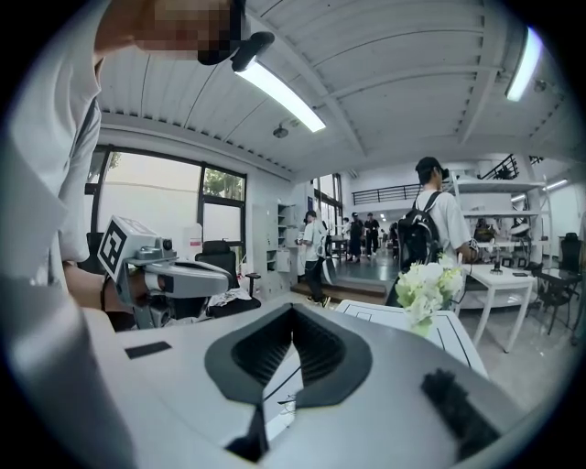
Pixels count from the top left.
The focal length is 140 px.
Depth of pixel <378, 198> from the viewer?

Close to 4.160 meters.

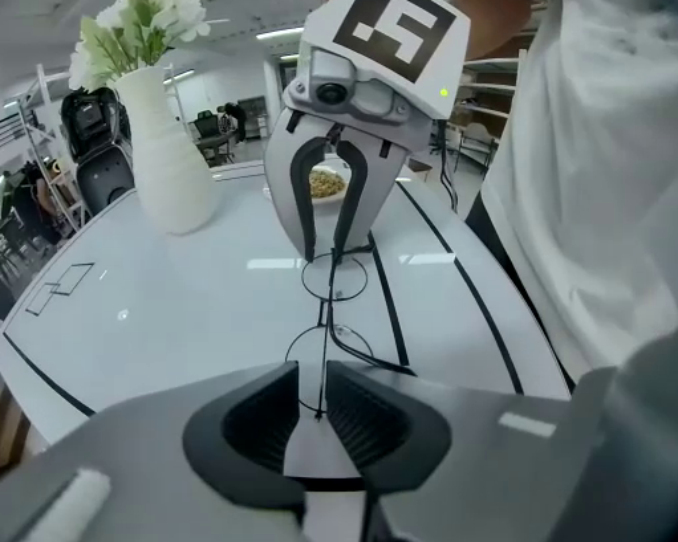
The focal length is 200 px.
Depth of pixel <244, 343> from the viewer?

Close to 0.130 meters.

